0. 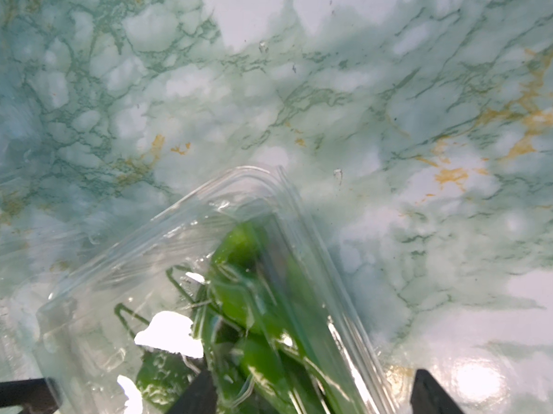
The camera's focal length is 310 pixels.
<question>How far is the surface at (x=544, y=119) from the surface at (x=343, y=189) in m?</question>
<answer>0.087 m</answer>
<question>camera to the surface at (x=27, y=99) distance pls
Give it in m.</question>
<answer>0.220 m</answer>
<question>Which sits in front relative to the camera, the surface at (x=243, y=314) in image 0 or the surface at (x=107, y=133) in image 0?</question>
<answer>the surface at (x=243, y=314) in image 0</answer>
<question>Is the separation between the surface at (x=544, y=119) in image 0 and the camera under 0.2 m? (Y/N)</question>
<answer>Y</answer>
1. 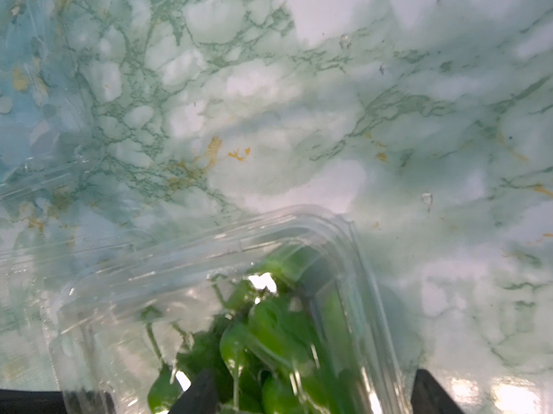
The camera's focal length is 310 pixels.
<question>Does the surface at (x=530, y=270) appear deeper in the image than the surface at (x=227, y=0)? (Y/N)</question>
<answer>N</answer>
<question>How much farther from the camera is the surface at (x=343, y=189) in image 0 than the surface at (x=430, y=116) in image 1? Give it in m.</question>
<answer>0.032 m</answer>
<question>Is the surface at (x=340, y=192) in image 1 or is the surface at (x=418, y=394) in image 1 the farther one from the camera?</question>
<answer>the surface at (x=340, y=192) in image 1</answer>
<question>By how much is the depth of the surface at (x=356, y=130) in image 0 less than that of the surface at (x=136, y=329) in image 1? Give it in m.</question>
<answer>0.054 m</answer>
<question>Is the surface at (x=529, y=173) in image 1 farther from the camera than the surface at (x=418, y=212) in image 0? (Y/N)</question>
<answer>N</answer>
